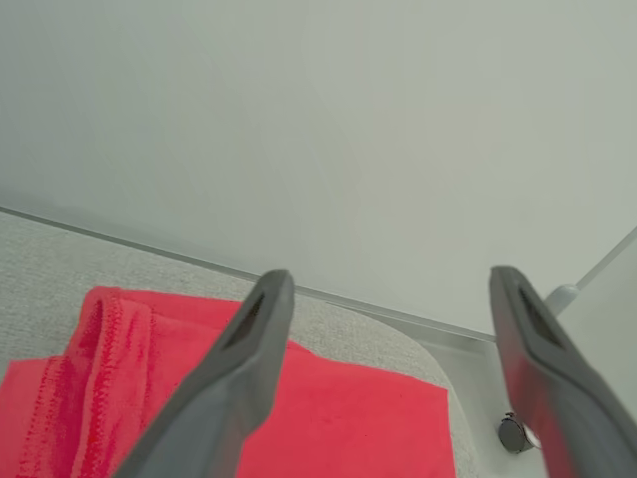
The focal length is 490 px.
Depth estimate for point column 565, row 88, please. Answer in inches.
21.5
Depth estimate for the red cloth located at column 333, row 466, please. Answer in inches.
9.3
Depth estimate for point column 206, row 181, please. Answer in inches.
24.9
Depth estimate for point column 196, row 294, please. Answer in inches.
12.9
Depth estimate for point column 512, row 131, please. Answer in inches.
22.9
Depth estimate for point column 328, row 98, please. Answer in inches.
22.0
